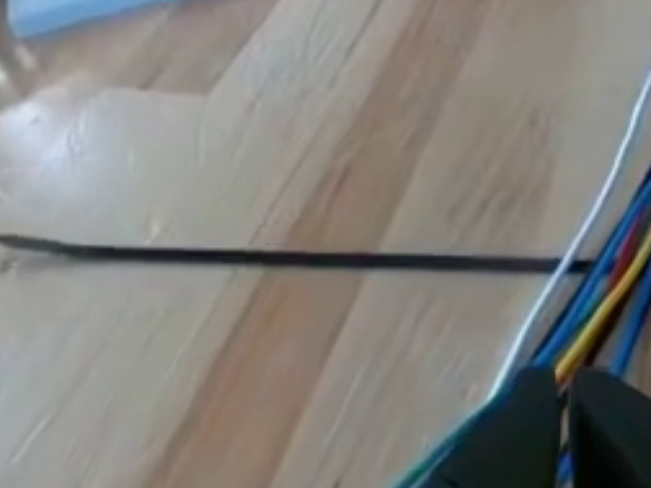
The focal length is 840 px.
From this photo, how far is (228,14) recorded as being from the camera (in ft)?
1.158

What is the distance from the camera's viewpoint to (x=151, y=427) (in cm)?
21.7

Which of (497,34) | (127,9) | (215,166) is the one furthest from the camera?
(127,9)

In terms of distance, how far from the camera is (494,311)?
0.218 metres

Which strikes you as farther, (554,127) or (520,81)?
(520,81)

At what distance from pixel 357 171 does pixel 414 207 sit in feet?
0.087

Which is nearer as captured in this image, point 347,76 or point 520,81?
point 520,81

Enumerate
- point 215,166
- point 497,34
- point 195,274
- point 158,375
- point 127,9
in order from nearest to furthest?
point 158,375 < point 195,274 < point 215,166 < point 497,34 < point 127,9

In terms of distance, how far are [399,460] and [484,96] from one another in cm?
13.9

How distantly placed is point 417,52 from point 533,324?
0.439 ft

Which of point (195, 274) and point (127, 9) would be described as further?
point (127, 9)

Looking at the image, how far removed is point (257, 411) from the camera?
0.213m

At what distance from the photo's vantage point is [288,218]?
0.853 feet

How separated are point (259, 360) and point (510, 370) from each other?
65 mm

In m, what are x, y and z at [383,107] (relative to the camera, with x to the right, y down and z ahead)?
(0.021, -0.047, 0.289)

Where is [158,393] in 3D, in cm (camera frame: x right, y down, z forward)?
(-4.1, 3.8, 22.4)

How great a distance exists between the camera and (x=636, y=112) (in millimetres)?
260

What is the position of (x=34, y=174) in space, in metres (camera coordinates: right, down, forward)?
(-0.095, -0.023, 0.302)

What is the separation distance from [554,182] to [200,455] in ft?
0.415

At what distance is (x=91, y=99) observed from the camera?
32.8 cm

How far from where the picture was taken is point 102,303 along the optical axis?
25.2 cm

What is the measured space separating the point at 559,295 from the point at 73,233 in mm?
151

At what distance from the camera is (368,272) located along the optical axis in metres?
0.237
